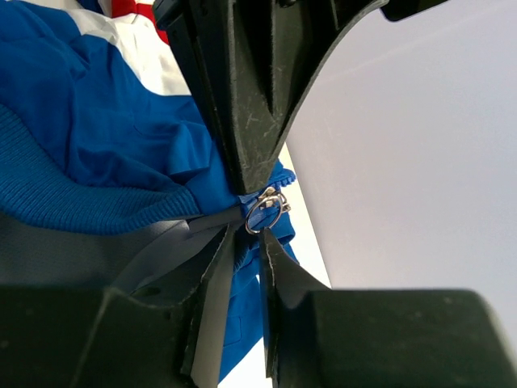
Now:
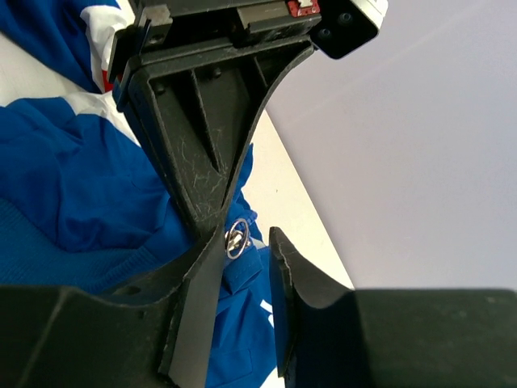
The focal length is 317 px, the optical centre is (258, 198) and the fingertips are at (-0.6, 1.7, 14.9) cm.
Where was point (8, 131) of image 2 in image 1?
[11, 29]
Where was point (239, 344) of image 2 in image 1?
[231, 311]
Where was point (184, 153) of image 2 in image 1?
[241, 87]
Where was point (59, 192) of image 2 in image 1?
[71, 114]
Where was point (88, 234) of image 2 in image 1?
[101, 168]
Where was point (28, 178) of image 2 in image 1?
[38, 89]
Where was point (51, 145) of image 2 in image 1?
[64, 57]
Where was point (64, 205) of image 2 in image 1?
[76, 130]
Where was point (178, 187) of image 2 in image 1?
[231, 125]
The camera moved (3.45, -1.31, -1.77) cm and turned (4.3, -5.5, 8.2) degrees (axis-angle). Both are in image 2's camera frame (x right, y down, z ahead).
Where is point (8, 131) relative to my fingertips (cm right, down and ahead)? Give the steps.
In image 1: (11, 29)
Lens distortion: small
Without the rotation = (11, 29) rotated by (-4.3, 5.5, -8.2) degrees = (46, 99)
Shift in x = 46 - 8 = 38 px
Pixels from centre = 46 - 258 = -212 px
Depth = (focal length * move right - pixels from centre * move ahead) / shift = (317 * 3.45 - (-212) * (-1.77)) / 38 = (1093.65 - 375.24) / 38 = 718.41 / 38 = 18.9 cm
Right of the camera ~ -15.2 cm
Down from the camera ~ -4.1 cm
From the fingertips = (right, down, depth) - fingertips = (-15.2, -4.1, 18.9) - (-0.6, 1.7, 14.9) = (-14.6, -5.8, 4.0) cm
Between the fingers? no
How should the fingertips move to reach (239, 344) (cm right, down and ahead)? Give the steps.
In image 1: (231, 311)
Lens distortion: small
Without the rotation = (231, 311) rotated by (-4.3, 5.5, -8.2) degrees = (280, 339)
Shift in x = 280 - 239 = 41 px
Pixels from centre = 280 - 258 = 22 px
Depth = (focal length * move right - pixels from centre * move ahead) / shift = (317 * 3.45 - 22 * (-1.77)) / 41 = (1093.65 - (-38.94)) / 41 = 1132.59 / 41 = 27.6 cm
Right of the camera = (x - centre x) * depth / focal length = (239 - 258) * 27.6 / 317 = -1.7 cm
Down from the camera = (y - centre y) * depth / focal length = (344 - 198) * 27.6 / 317 = 12.7 cm
From the fingertips = (right, down, depth) - fingertips = (-1.7, 12.7, 27.6) - (-0.6, 1.7, 14.9) = (-1.1, 11.0, 12.7) cm
Between the fingers? no
